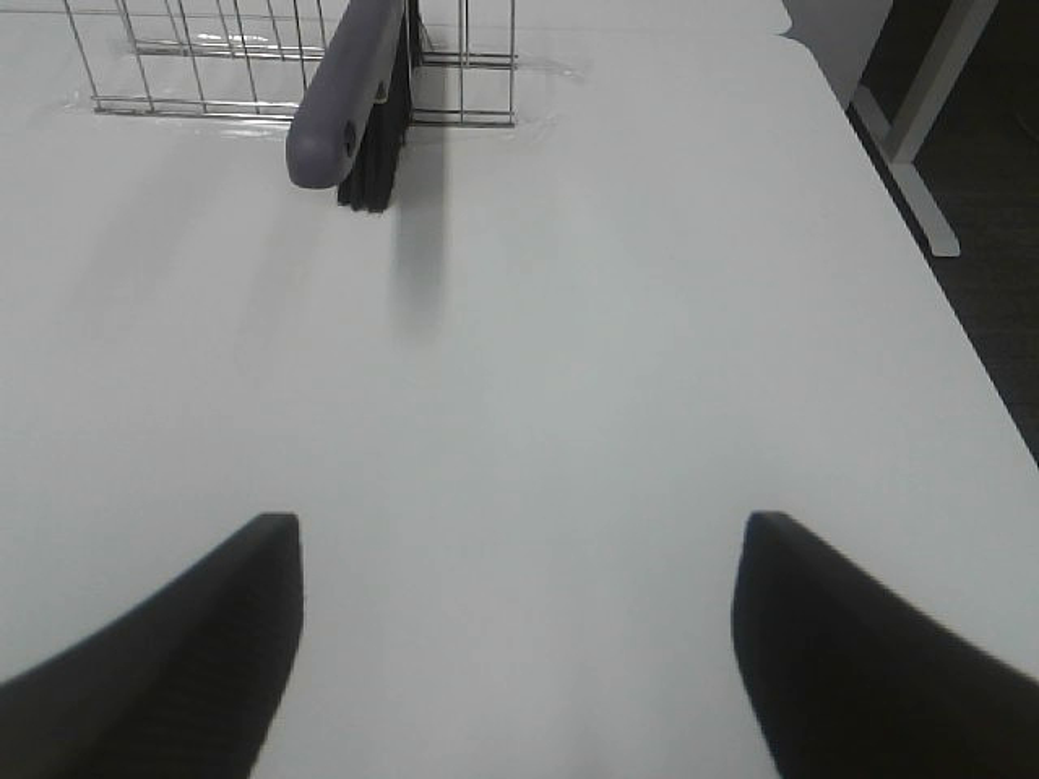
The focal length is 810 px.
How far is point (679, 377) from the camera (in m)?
0.442
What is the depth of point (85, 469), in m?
0.386
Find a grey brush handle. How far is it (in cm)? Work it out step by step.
Position in the image: (351, 77)
Endpoints: (314, 77), (371, 103)
Apparent size = sqrt((371 - 314)^2 + (103 - 77)^2) = 63 px
Actual size: about 2.9 cm
Depth = focal length * actual size / apparent size = 810 * 2.9 / 63 = 37.3 cm
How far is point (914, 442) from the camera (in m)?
0.422
